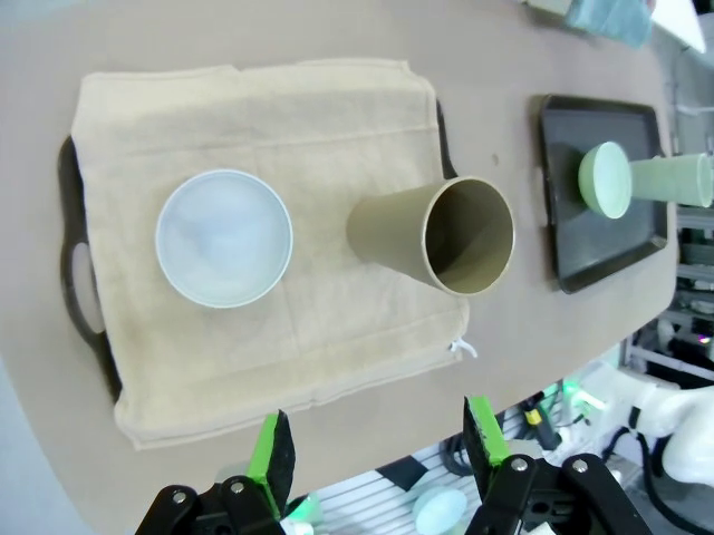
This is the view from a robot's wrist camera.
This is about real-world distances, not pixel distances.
Checking: how far is point <580, 202> from point <51, 453>? Answer: 0.789 metres
farther from camera: point <580, 202> than point <275, 132>? (yes/no) Answer: Yes
I want to know how far point <557, 352> is from the camera. Answer: 0.654 metres
Does point <590, 385> or point <190, 127> sit farther from the camera? Answer: Point <590, 385>
What's the z-distance of point <51, 453> from the camera? Answer: 0.316 metres
If you measured straight from point <590, 385> to point <275, 132> with a ruler, what would you get? Answer: 0.833 metres
